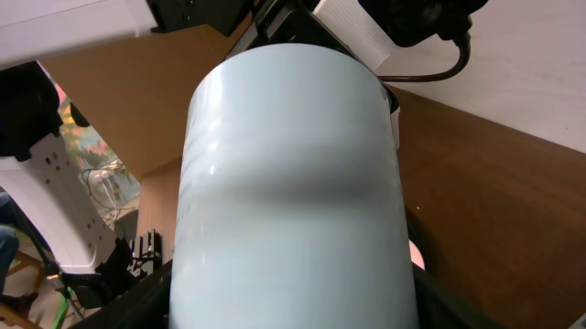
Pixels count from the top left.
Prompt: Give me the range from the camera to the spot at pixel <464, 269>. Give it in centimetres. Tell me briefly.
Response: 40.0 cm, roughly.

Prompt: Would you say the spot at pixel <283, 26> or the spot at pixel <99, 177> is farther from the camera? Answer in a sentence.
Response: The farther one is the spot at pixel <99, 177>.

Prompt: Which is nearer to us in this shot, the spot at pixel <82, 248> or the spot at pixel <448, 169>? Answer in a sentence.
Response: The spot at pixel <82, 248> is nearer the lens.

